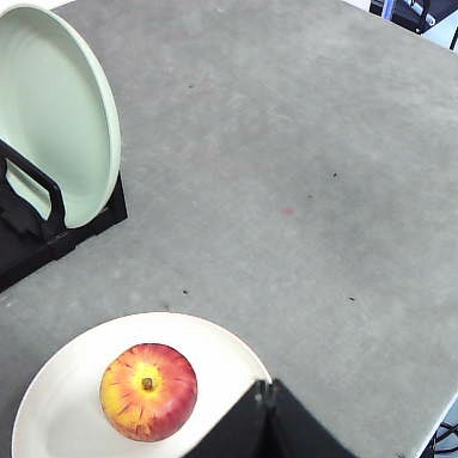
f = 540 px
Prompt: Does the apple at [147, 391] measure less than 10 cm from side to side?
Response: Yes

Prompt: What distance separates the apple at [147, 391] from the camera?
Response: 416 mm

